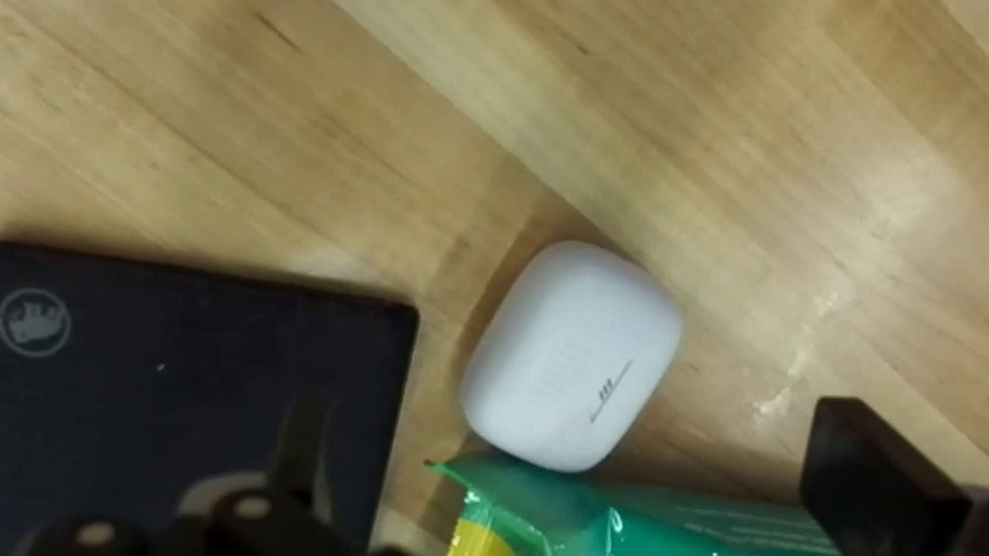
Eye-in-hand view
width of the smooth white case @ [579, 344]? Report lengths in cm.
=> I'd say 4.7 centimeters.
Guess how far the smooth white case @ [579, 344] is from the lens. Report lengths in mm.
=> That's 229 millimeters.
